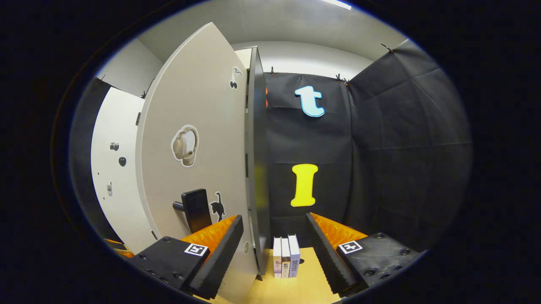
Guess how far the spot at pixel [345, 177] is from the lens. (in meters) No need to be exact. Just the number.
0.78
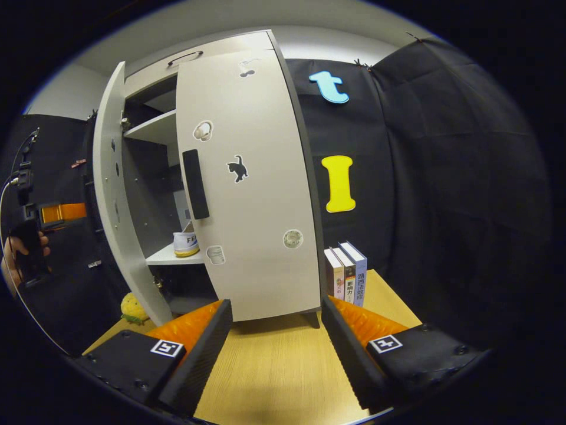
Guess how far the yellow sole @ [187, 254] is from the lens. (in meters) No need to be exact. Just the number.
0.44
